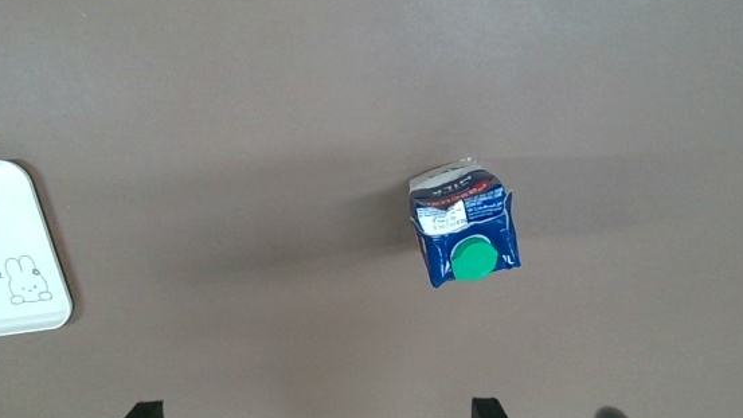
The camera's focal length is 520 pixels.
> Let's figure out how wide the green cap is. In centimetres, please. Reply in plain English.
I'd say 3.4 cm.
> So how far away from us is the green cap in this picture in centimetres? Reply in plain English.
The green cap sits about 37.7 cm away.
